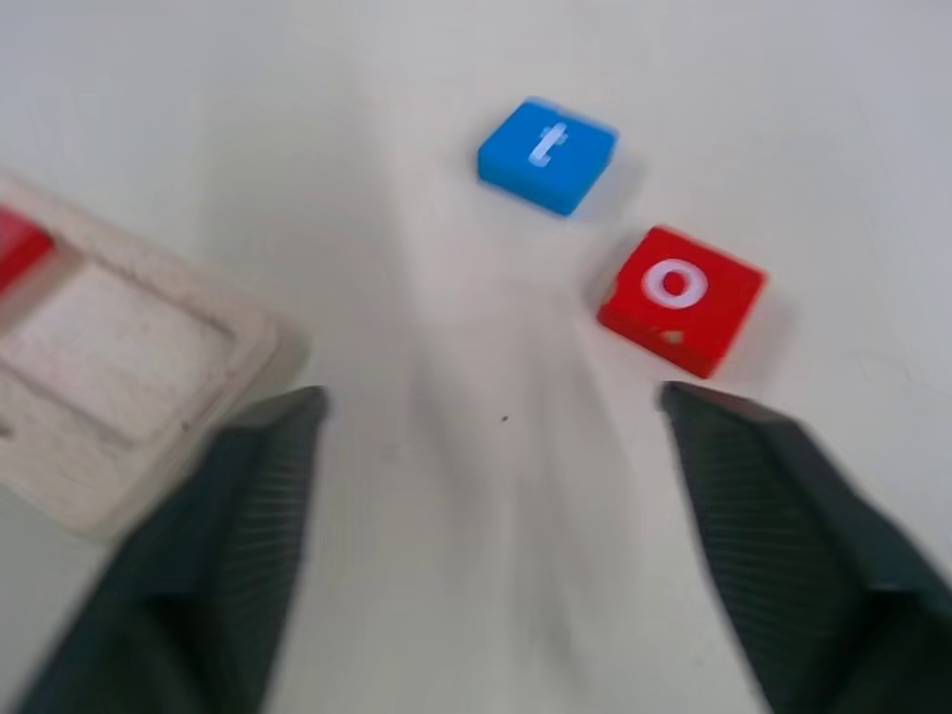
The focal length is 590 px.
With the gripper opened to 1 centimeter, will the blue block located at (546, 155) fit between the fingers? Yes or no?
No
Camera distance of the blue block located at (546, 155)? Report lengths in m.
0.167 meters
